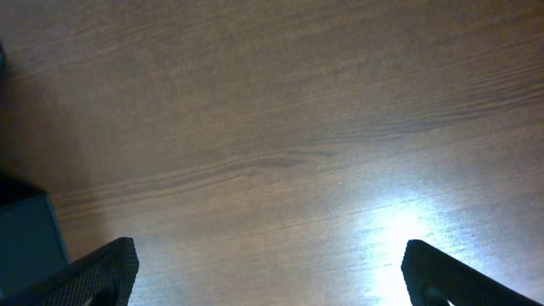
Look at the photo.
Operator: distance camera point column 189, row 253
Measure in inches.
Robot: 13.7 in
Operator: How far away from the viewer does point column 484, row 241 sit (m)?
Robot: 0.326 m
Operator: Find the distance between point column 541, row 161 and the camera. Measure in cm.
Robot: 30.6 cm
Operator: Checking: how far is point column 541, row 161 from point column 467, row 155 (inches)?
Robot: 3.1 in
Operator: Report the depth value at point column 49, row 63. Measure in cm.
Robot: 31.5 cm
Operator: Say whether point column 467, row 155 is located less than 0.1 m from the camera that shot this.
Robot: nope
